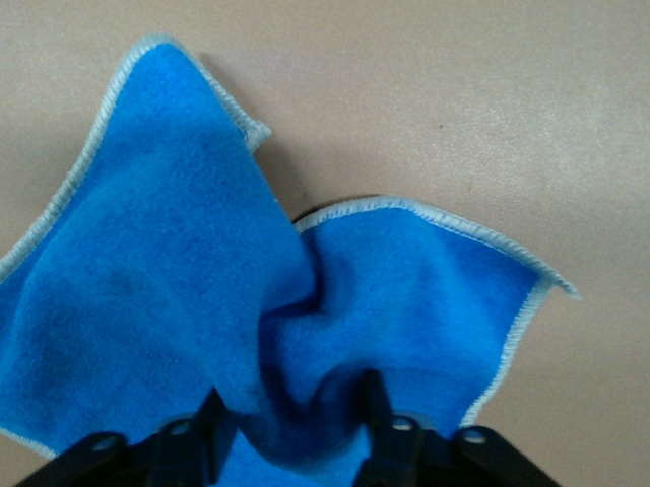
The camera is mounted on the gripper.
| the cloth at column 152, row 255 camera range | 12 centimetres |
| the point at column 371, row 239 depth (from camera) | 14 centimetres |
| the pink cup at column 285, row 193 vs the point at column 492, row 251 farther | Pink cup not found |
